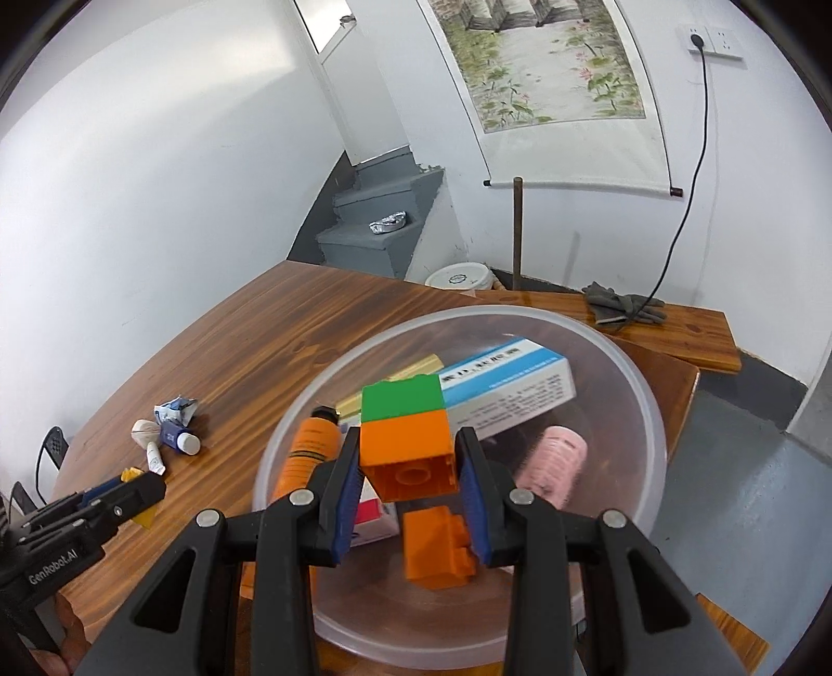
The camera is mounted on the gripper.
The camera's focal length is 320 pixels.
Prompt: Can I get the width of the orange brick at <408, 460> (centimeters)? Use a full sentence.
Response: The real width of the orange brick at <408, 460> is roughly 3.1 centimeters.

Prompt: how far apart the orange tube at <316, 442> and the orange brick at <408, 460>
[centimeters] Use a full sentence.
Response: A string stretched from the orange tube at <316, 442> to the orange brick at <408, 460> would measure 7.6 centimeters.

Prompt: In this picture, how far from the camera is the orange tube at <316, 442> (centimeters)? Use a full sentence.
Response: The depth at the orange tube at <316, 442> is 15.7 centimeters.

Prompt: Is the blue-white box or is the orange brick at <408, 460> the farther one from the camera? Use a full sentence.
Response: Of the pair the blue-white box and the orange brick at <408, 460>, the one farther out is the blue-white box.

